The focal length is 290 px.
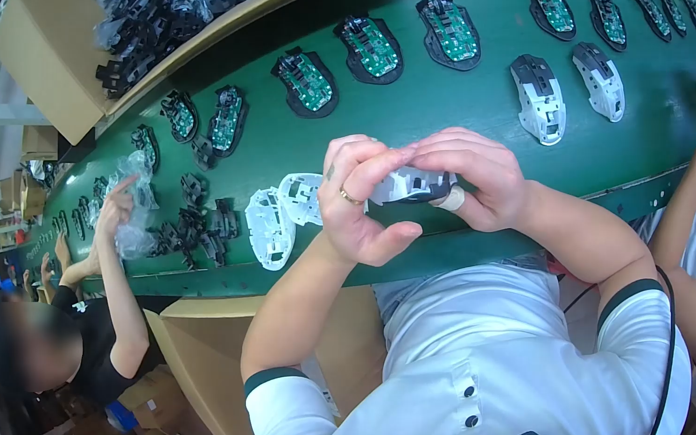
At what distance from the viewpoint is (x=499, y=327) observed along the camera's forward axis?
30.1cm

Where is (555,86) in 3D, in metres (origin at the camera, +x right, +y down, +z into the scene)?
(0.257, -0.154, 0.257)

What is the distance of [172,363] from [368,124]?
2.239 feet

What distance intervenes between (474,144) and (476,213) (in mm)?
62

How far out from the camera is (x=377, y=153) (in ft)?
0.768

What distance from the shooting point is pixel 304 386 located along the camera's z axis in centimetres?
29.7

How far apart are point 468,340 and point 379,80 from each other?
350mm

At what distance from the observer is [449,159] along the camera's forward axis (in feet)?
0.711

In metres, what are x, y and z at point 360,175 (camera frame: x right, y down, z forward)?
(0.010, -0.032, 0.222)

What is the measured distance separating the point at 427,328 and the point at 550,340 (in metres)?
0.171

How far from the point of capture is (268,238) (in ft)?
1.358

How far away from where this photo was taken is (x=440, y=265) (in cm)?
35.9

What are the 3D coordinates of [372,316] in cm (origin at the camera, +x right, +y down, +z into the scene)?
(4.7, 18.3, 50.8)

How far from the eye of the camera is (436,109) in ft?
1.108

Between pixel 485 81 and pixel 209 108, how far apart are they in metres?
0.434

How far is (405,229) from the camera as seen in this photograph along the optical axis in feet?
0.682

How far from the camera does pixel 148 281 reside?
0.551 meters

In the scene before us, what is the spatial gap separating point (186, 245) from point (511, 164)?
1.732 ft
